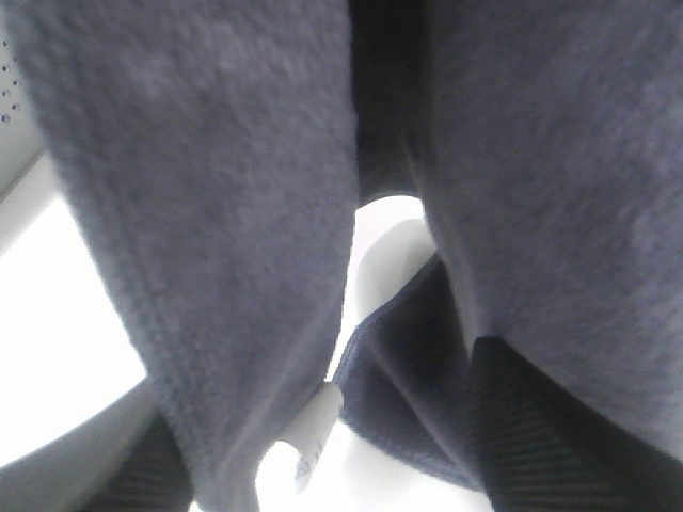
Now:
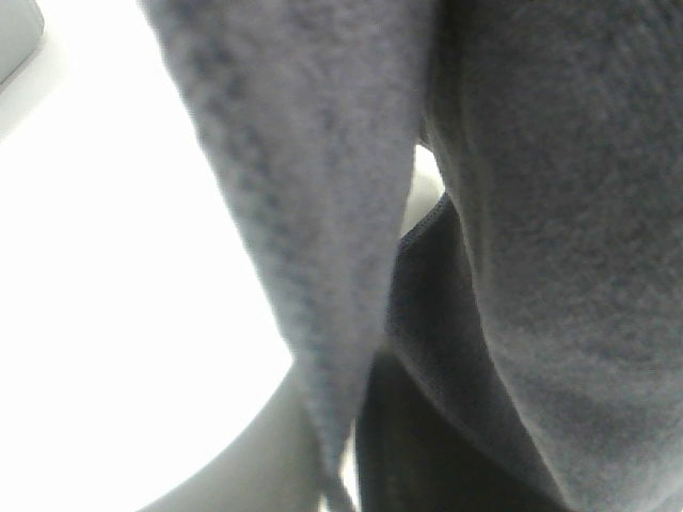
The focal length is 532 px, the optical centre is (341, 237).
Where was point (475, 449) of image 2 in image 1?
on the gripper
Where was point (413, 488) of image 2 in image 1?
on the gripper
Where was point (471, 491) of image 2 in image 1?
on the gripper
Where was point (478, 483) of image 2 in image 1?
on the gripper
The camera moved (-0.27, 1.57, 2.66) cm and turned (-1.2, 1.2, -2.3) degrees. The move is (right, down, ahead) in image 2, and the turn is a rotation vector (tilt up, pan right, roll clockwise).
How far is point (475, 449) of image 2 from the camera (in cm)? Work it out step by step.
Same point in image 1: it moves with the camera, so can't triangulate
Depth ≈ 7.6 cm
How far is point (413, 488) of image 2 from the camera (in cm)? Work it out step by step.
Same point in image 1: it moves with the camera, so can't triangulate
Depth ≈ 6.7 cm
